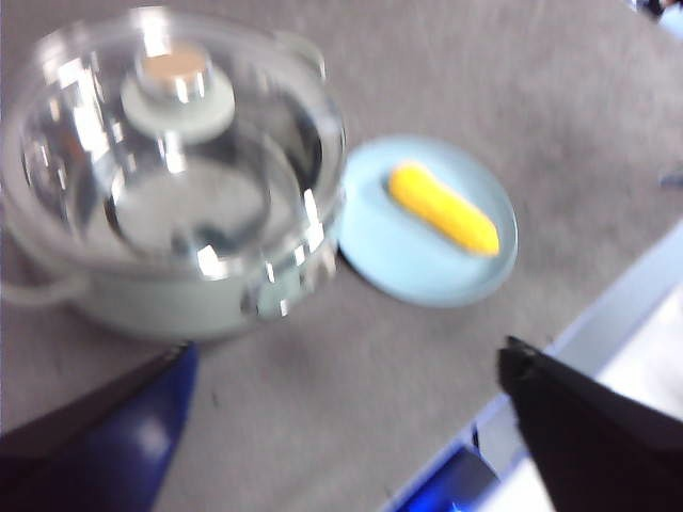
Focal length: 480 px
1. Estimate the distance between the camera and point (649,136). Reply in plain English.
From the viewpoint of this photo, point (649,136) is 64.4 cm away.
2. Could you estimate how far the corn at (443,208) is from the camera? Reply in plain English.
The distance from the camera to the corn at (443,208) is 48.1 cm.
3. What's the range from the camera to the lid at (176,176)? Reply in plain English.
From the look of it, the lid at (176,176) is 44.7 cm from the camera.
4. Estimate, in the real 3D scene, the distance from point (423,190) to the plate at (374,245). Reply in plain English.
The real-world distance between point (423,190) and the plate at (374,245) is approximately 7.5 cm.
